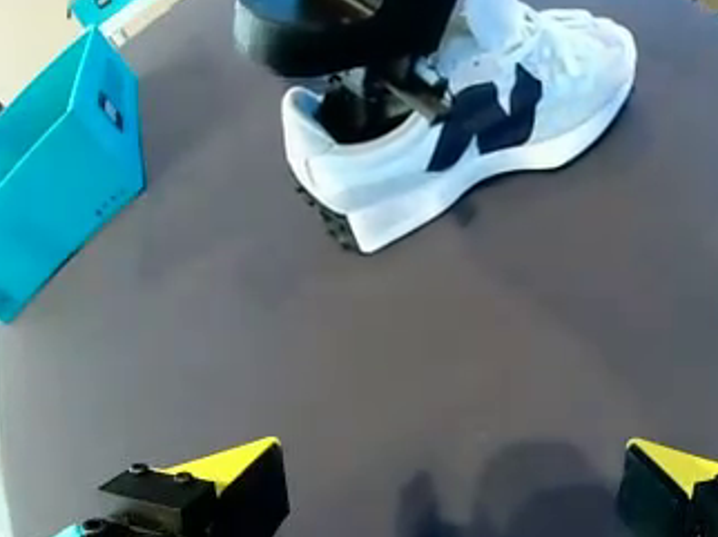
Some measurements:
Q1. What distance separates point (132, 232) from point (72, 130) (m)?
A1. 0.135 m.

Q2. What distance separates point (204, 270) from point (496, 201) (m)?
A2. 0.256 m.

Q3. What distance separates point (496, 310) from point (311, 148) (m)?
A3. 0.157 m.

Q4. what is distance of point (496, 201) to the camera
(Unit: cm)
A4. 33.1 cm.

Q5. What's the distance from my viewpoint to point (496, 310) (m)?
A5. 0.290 m.

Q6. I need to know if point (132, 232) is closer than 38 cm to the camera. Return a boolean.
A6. False

